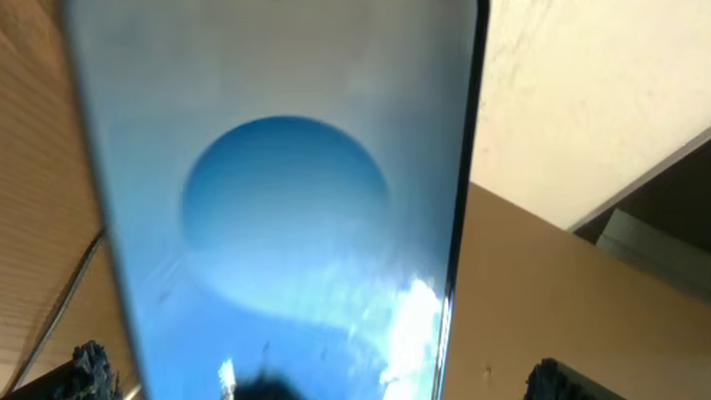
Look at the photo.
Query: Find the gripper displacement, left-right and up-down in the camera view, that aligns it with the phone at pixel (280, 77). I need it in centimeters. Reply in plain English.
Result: About 0.7 centimetres to the left and 5.9 centimetres up.
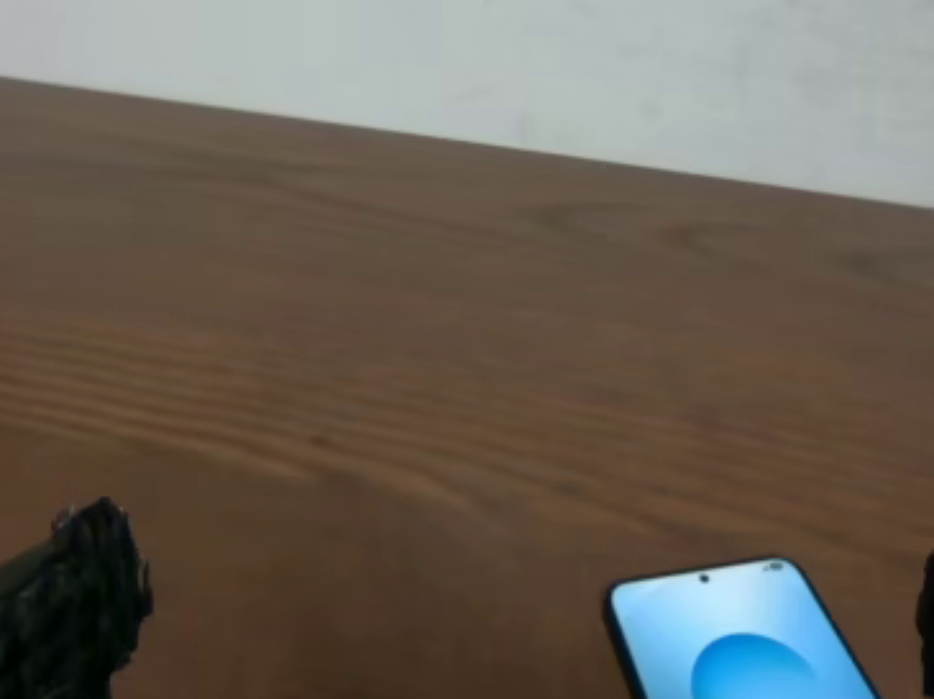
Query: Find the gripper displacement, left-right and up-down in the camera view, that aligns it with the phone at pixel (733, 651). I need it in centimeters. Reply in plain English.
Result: About 6.5 centimetres to the right and 15.2 centimetres down.
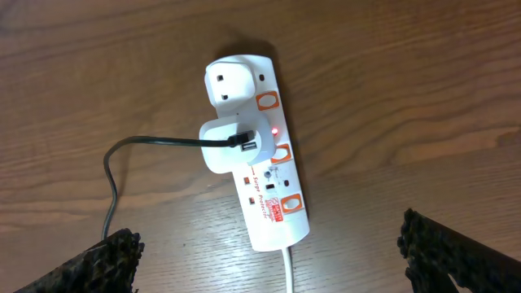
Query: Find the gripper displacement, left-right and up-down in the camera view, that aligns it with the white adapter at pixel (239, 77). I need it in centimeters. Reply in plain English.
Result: About 1.9 centimetres to the left and 2.5 centimetres up.
